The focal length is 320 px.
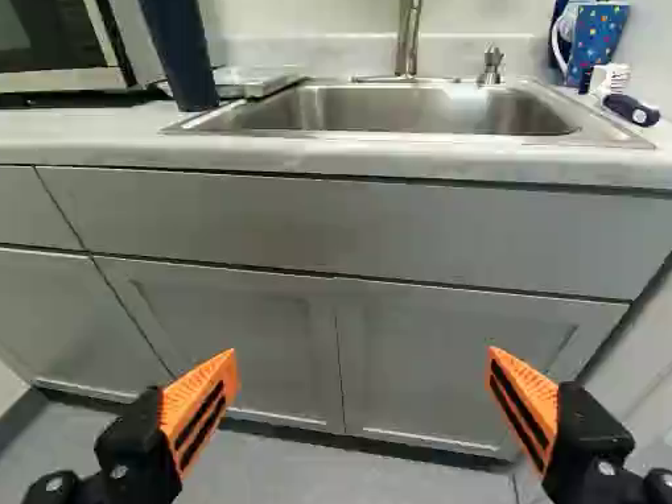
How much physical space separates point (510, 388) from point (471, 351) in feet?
1.485

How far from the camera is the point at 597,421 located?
0.328ft

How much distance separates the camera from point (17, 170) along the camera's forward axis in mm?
519

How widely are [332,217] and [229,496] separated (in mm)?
806

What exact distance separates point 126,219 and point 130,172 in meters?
0.094

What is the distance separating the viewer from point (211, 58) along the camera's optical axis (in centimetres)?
85.0

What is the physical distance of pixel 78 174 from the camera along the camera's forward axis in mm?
498

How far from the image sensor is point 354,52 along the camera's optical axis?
857mm

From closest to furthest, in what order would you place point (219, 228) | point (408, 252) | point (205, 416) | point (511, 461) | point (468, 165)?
1. point (205, 416)
2. point (468, 165)
3. point (408, 252)
4. point (219, 228)
5. point (511, 461)

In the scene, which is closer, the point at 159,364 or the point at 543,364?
the point at 543,364

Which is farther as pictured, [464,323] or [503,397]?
[464,323]

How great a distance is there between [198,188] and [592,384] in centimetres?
72.3

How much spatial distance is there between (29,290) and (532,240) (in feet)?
3.241

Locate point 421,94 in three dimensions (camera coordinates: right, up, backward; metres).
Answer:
(0.199, 0.359, -0.750)

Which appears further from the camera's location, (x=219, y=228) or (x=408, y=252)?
(x=219, y=228)

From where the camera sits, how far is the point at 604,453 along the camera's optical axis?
92 mm

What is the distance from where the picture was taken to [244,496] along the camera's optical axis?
76.2 centimetres

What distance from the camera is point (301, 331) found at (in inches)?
23.65

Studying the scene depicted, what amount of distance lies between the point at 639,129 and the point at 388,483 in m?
0.890

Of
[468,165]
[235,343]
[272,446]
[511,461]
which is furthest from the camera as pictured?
[272,446]

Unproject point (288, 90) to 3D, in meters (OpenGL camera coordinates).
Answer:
(-0.103, 0.354, -0.746)

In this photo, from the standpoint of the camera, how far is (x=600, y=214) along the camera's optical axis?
36.2 centimetres

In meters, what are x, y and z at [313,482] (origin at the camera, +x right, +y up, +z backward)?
(-0.061, -0.614, -0.774)
